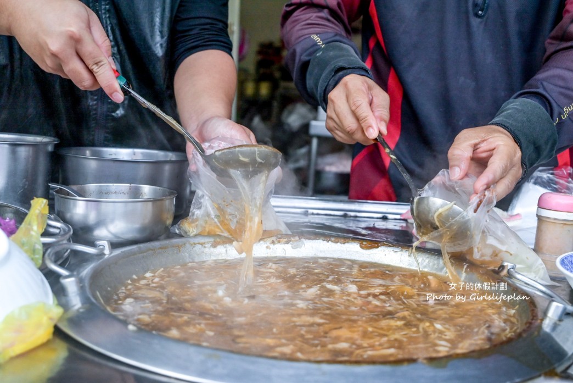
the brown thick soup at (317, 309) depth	96 cm.
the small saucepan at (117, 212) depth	106 cm.
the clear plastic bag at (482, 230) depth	109 cm.
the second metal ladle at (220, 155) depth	111 cm.
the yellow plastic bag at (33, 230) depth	87 cm.
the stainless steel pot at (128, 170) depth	121 cm.
